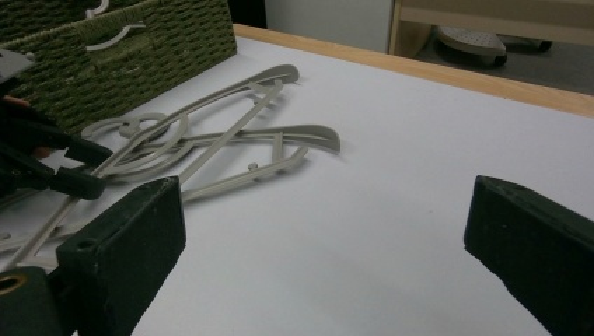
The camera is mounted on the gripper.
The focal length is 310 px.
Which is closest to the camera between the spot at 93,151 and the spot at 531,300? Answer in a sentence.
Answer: Looking at the spot at 93,151 and the spot at 531,300, the camera sits closer to the spot at 531,300.
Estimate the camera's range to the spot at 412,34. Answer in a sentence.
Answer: The distance from the camera to the spot at 412,34 is 158.4 cm.
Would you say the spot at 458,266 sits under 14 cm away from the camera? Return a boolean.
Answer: false
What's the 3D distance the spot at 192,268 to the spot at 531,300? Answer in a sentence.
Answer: Between the spot at 192,268 and the spot at 531,300, the distance is 22.5 cm.
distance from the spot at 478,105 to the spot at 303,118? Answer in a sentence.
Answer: The spot at 303,118 lies at a distance from the spot at 478,105 of about 21.4 cm.
